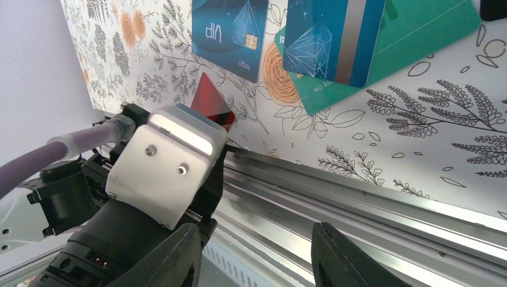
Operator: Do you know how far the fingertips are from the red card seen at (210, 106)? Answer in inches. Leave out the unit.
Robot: 6.2
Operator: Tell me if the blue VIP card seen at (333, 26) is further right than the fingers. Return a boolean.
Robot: true
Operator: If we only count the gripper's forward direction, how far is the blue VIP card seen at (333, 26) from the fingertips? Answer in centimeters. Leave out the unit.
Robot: 7.0
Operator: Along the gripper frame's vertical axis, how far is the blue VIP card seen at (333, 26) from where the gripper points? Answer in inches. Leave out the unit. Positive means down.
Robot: -2.8
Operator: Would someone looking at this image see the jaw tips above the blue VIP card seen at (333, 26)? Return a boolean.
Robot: false
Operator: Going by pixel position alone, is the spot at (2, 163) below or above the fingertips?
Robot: above
